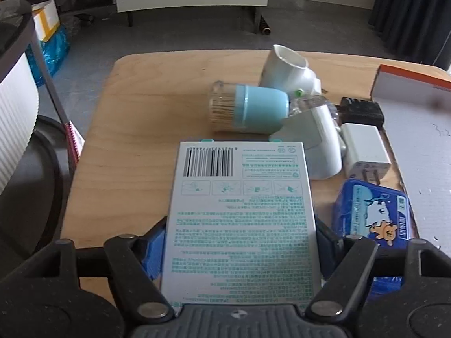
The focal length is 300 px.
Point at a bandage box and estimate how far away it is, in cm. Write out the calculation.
Pixel: (243, 213)
Endpoints: (166, 226), (314, 218)
Span in the image = √((314 - 166)² + (226 - 218)²) = 148 px
True span ≈ 6.5 cm
Distance = focal length × true span / span in the image = 300 × 6.5 / 148 = 13.2 cm
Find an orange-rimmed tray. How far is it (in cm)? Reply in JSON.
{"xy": [439, 85], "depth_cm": 31.8}
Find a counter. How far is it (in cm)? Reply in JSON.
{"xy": [136, 139], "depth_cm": 27.4}
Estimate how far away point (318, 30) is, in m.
1.35
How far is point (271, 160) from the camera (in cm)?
14.6
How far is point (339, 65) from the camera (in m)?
0.40
